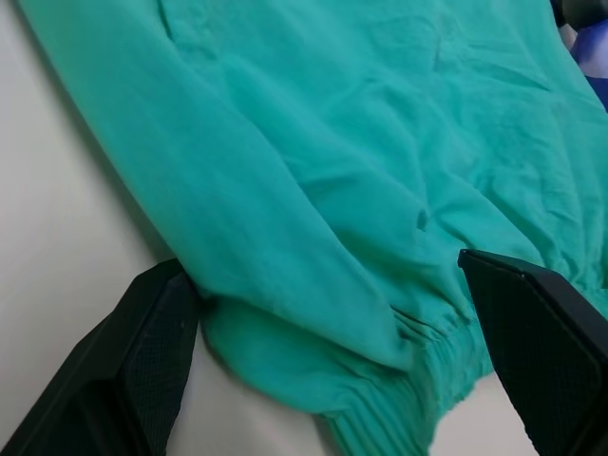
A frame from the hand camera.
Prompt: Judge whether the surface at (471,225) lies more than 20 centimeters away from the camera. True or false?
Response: false

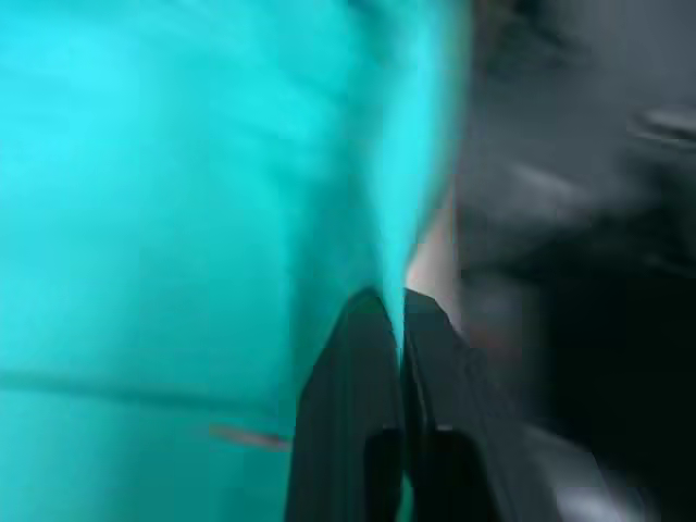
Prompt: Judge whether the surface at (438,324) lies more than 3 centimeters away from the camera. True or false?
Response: true

